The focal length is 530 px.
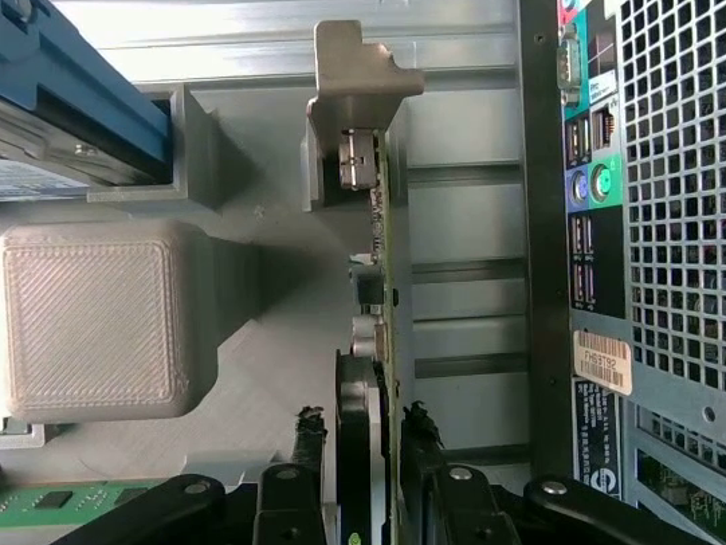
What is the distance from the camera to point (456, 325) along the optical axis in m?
0.224

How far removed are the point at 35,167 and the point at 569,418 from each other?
0.672 feet

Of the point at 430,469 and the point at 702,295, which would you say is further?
the point at 702,295

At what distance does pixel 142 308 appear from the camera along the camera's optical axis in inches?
2.83

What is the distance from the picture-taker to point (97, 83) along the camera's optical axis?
11.7 cm

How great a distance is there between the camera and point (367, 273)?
0.477 feet

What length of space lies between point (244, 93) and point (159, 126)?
2.33 inches

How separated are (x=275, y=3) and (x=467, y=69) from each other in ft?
0.274

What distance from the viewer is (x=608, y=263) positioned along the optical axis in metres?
0.181

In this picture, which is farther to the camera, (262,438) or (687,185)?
(262,438)

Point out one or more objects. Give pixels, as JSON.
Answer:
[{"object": "gpu", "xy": [377, 254]}]

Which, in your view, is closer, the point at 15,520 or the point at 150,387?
the point at 150,387

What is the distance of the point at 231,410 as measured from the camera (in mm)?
213

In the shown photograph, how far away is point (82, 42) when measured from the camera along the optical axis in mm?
108

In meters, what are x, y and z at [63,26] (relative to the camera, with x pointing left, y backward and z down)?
(0.059, -0.100, -0.048)

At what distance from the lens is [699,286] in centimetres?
13.9

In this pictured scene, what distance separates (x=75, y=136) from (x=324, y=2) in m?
0.138

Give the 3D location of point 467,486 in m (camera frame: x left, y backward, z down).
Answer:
(-0.020, -0.100, 0.040)
